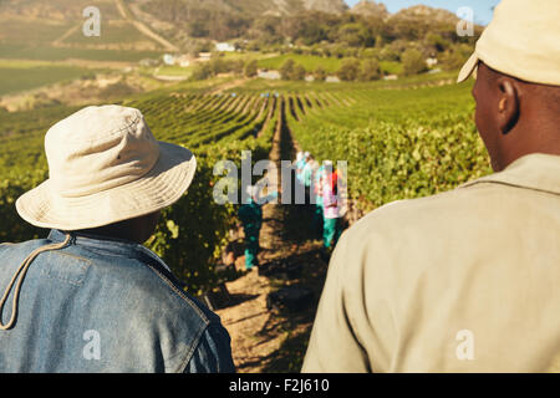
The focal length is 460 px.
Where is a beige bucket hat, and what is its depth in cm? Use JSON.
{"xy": [105, 172], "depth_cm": 80.9}
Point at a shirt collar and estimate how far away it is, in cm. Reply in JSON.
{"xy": [107, 245], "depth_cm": 78.8}
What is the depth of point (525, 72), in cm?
57.0
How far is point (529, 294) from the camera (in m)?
0.530
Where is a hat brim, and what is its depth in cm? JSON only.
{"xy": [113, 198], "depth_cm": 81.3}
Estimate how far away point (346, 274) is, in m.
0.573
